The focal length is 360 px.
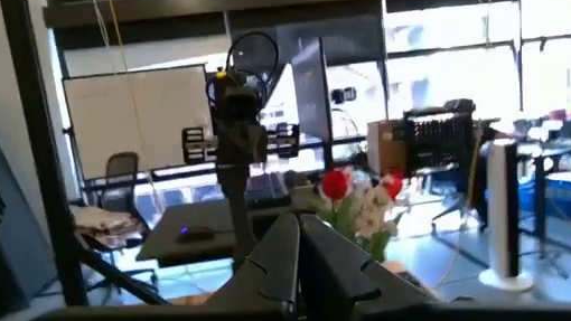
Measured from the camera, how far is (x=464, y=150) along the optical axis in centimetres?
249.1

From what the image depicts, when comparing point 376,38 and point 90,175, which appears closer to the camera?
point 90,175

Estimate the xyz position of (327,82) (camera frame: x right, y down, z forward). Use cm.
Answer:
(12.8, -24.2, 113.6)

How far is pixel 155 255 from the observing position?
1.078 metres

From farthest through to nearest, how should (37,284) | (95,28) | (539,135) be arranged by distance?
(539,135) > (95,28) > (37,284)

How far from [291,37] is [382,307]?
12.319 feet

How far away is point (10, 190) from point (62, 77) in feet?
3.530

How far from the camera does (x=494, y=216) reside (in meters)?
2.485

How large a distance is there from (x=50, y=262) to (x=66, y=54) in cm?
189.3

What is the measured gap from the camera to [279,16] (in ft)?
11.680

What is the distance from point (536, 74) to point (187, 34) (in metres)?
3.670

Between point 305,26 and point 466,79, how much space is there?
5.944 feet

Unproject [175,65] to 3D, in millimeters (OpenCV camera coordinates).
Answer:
(-1052, -904, 3423)

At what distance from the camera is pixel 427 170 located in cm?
245.7

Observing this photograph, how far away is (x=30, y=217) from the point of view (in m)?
3.050

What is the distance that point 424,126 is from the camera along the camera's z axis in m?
2.428

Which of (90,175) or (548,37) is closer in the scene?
(90,175)

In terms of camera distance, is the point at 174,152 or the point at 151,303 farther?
the point at 174,152

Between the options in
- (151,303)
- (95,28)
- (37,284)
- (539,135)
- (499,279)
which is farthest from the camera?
(539,135)

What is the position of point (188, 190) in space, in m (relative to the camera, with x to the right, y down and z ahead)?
(-0.851, 0.265, 3.145)

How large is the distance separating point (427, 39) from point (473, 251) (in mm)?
2176

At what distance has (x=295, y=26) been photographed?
11.804 feet

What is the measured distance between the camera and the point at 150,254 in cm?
108.8
